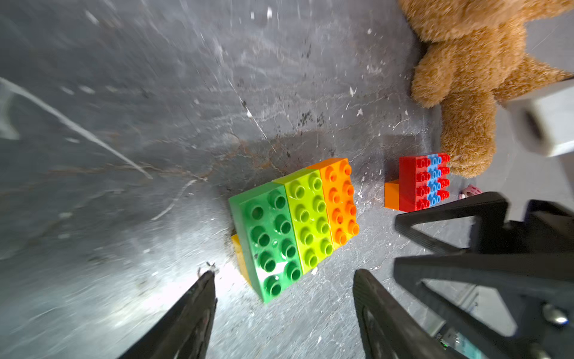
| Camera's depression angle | 55° |
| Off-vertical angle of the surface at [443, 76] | 65° |
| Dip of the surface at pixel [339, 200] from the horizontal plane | 6° |
